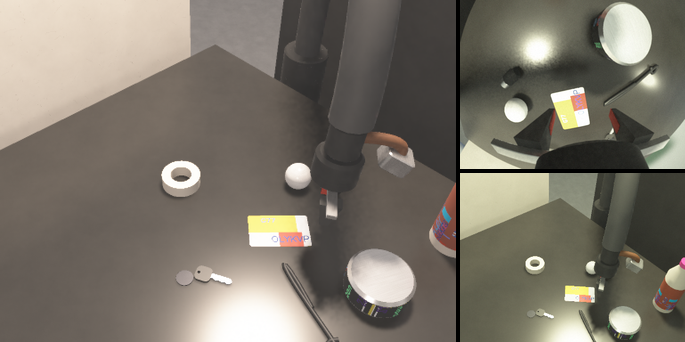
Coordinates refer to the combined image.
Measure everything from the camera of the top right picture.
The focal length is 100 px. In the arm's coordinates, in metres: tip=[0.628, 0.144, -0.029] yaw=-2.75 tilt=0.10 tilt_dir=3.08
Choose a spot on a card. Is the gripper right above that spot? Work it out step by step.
Card: pixel (571, 108)
Spot straight below the gripper: (575, 84)
Gap right in the image ~ -0.006 m
Gap up in the image ~ -0.044 m
Image right, in the arm's axes = (cos(yaw), sin(yaw)) = (cos(-2.75), sin(-2.75)) = (-0.924, -0.382)
Image up, in the arm's axes = (-sin(yaw), cos(yaw)) = (0.382, -0.924)
Move = gap right * image right + gap up * image up = -0.006 * (-0.924, -0.382) + (-0.044) * (0.382, -0.924) = (-0.011, 0.043) m
New position = tip + move = (0.628, 0.144) + (-0.011, 0.043) = (0.617, 0.187) m
Distance to move = sqrt((-0.011)**2 + 0.043**2) = 0.044 m
Lined up (within 0.02 m)? 0.044 >= 0.02, so no
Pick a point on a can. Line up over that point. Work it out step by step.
Can: pixel (622, 33)
Spot straight below the gripper: (575, 84)
Gap right in the image ~ 0.050 m
Gap up in the image ~ 0.078 m
Image right, in the arm's axes = (cos(yaw), sin(yaw)) = (cos(-2.75), sin(-2.75)) = (-0.924, -0.382)
Image up, in the arm's axes = (-sin(yaw), cos(yaw)) = (0.382, -0.924)
Move = gap right * image right + gap up * image up = 0.050 * (-0.924, -0.382) + 0.078 * (0.382, -0.924) = (-0.016, -0.091) m
New position = tip + move = (0.628, 0.144) + (-0.016, -0.091) = (0.612, 0.053) m
Distance to move = sqrt((-0.016)**2 + (-0.091)**2) = 0.092 m
Already lined up (within 0.02 m)? 0.092 >= 0.02, so no
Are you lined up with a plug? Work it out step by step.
Plug: pixel (510, 77)
Spot straight below the gripper: (575, 84)
Gap right in the image ~ -0.094 m
Gap up in the image ~ 0.021 m
Image right, in the arm's axes = (cos(yaw), sin(yaw)) = (cos(-2.75), sin(-2.75)) = (-0.924, -0.382)
Image up, in the arm's axes = (-sin(yaw), cos(yaw)) = (0.382, -0.924)
Move = gap right * image right + gap up * image up = -0.094 * (-0.924, -0.382) + 0.021 * (0.382, -0.924) = (0.095, 0.017) m
New position = tip + move = (0.628, 0.144) + (0.095, 0.017) = (0.723, 0.161) m
Distance to move = sqrt(0.095**2 + 0.017**2) = 0.097 m
Lined up (within 0.02 m)? 0.097 >= 0.02, so no
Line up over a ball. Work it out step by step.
Ball: pixel (515, 109)
Spot straight below the gripper: (575, 84)
Gap right in the image ~ -0.091 m
Gap up in the image ~ -0.023 m
Image right, in the arm's axes = (cos(yaw), sin(yaw)) = (cos(-2.75), sin(-2.75)) = (-0.924, -0.382)
Image up, in the arm's axes = (-sin(yaw), cos(yaw)) = (0.382, -0.924)
Move = gap right * image right + gap up * image up = -0.091 * (-0.924, -0.382) + (-0.023) * (0.382, -0.924) = (0.075, 0.056) m
New position = tip + move = (0.628, 0.144) + (0.075, 0.056) = (0.703, 0.200) m
Distance to move = sqrt(0.075**2 + 0.056**2) = 0.094 m
Already lined up (within 0.02 m)? 0.094 >= 0.02, so no
